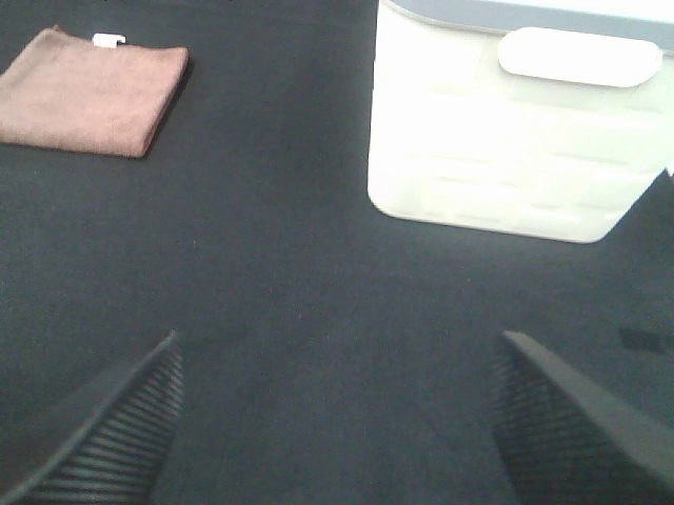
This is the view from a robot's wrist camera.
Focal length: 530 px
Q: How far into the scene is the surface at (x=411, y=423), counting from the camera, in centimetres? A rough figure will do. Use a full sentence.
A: The z-distance from the camera to the surface at (x=411, y=423) is 36 cm.
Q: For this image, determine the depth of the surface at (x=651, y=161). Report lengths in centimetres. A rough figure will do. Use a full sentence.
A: Seen from the camera, the surface at (x=651, y=161) lies at a depth of 38 cm.
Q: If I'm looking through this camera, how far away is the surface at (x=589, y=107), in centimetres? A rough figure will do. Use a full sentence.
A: In this image, the depth of the surface at (x=589, y=107) is roughly 35 cm.
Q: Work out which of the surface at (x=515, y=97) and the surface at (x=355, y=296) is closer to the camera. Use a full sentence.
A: Looking at the surface at (x=515, y=97) and the surface at (x=355, y=296), what sits nearer the lens is the surface at (x=515, y=97).
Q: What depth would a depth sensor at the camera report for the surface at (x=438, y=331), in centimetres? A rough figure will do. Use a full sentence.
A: The z-distance from the camera to the surface at (x=438, y=331) is 40 cm.
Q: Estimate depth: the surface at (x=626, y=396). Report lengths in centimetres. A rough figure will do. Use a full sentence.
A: Seen from the camera, the surface at (x=626, y=396) lies at a depth of 38 cm.
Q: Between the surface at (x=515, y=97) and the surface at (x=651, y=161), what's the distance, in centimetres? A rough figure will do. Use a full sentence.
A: The vector from the surface at (x=515, y=97) to the surface at (x=651, y=161) has a length of 12 cm.
